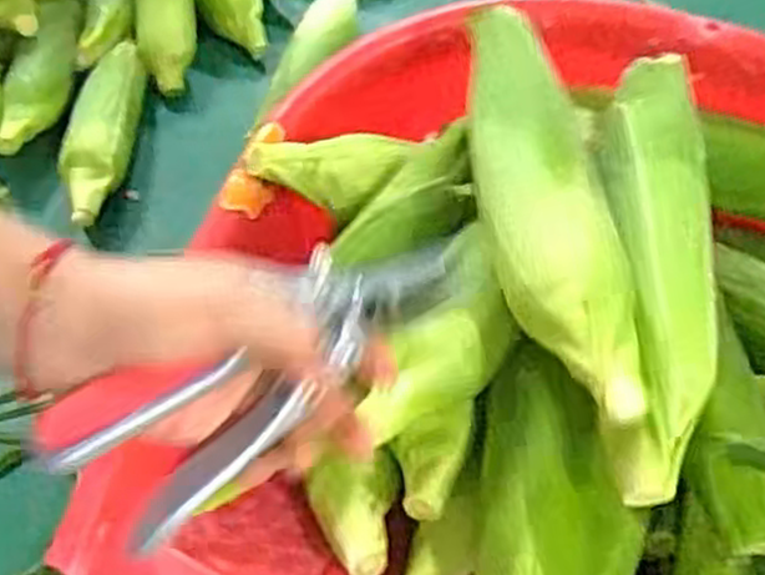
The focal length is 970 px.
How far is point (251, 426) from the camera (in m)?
0.373
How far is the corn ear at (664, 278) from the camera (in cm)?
46.0
